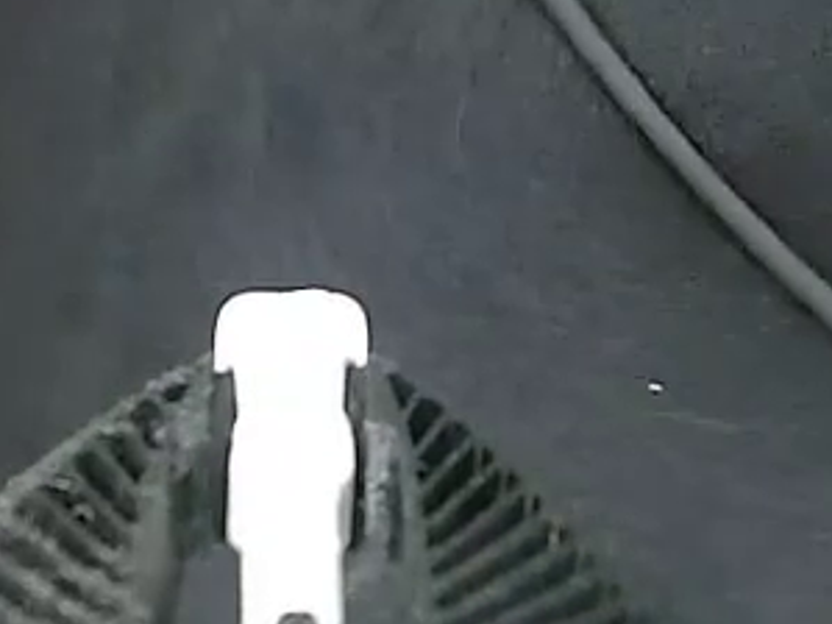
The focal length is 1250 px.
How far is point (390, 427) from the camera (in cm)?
12.1
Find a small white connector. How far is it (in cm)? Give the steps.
Location: (290, 539)
Edges: (226, 487), (354, 487)
Size in the image = 354 - 226 = 128 px
Actual size ~ 1.2 cm
Depth = focal length * actual size / size in the image = 1250 * 1.2 / 128 = 11.7 cm
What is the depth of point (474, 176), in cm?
20.6
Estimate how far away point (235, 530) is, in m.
0.119
